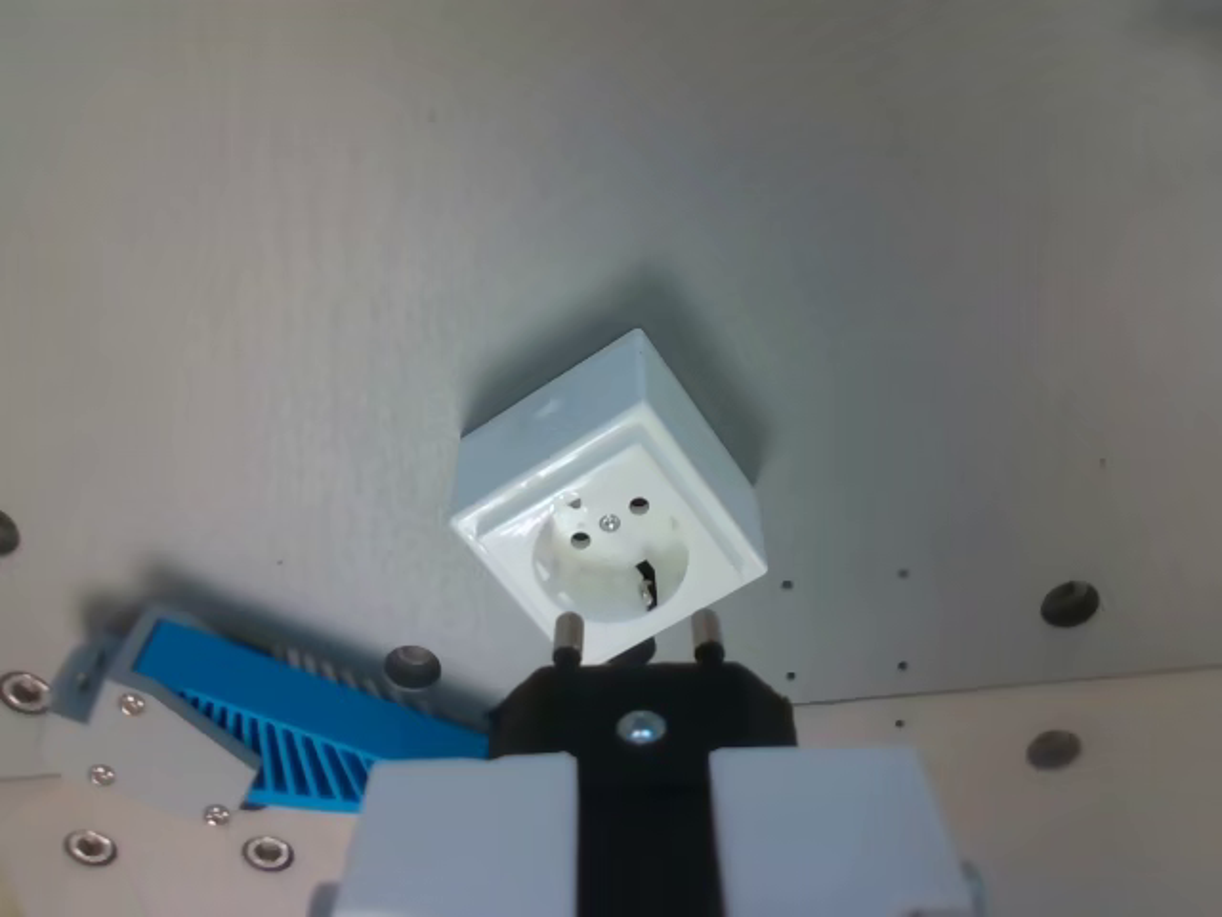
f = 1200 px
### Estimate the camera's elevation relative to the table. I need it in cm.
29.3 centimetres

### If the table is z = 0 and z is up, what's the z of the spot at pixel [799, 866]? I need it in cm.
22.6 centimetres

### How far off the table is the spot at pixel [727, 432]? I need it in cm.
0.0 centimetres

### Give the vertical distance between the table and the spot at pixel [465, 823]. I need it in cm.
22.0 centimetres

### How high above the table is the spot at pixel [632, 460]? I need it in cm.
4.7 centimetres

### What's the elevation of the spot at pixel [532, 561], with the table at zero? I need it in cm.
5.0 centimetres

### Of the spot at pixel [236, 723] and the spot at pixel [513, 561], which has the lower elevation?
the spot at pixel [236, 723]

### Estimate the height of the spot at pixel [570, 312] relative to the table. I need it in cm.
0.0 centimetres

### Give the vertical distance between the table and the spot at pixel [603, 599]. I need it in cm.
4.3 centimetres

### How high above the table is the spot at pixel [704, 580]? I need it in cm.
4.8 centimetres

